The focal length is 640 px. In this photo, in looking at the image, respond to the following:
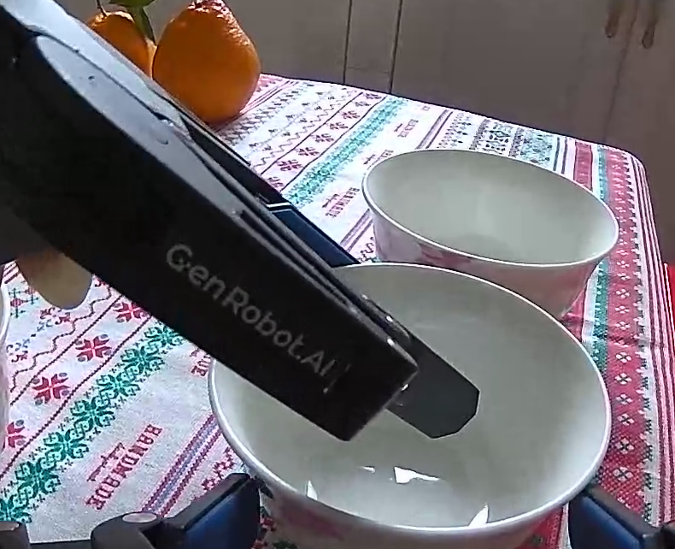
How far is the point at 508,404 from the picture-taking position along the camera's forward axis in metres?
0.176

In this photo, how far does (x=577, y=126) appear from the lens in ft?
3.319

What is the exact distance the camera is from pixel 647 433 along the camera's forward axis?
218 mm

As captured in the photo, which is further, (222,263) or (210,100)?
(210,100)

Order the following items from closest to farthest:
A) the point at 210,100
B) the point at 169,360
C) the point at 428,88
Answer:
the point at 169,360
the point at 210,100
the point at 428,88

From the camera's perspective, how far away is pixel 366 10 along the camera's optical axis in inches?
40.27

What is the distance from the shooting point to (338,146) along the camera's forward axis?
44.0 cm

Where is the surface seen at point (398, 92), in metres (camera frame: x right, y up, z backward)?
(0.101, 0.319, -1.080)

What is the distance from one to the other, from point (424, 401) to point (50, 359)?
167 millimetres

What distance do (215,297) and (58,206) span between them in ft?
0.087

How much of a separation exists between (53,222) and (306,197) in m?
0.291

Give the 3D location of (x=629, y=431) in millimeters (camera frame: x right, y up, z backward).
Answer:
(111, -59, -219)

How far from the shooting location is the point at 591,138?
1.011m

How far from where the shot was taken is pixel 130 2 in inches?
17.62

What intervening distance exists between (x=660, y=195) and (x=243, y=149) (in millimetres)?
863

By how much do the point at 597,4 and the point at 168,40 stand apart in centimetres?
75.0

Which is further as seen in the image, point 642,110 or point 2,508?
point 642,110

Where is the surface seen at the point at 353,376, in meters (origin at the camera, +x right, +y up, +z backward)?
(0.002, -0.017, -0.103)

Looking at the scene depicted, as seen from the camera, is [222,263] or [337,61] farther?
[337,61]

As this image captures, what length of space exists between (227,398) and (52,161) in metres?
0.080

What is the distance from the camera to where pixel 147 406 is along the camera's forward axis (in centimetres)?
22.5

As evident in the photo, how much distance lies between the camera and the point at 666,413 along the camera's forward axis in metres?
0.232

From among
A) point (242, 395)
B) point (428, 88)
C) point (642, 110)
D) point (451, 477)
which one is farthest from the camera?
point (428, 88)
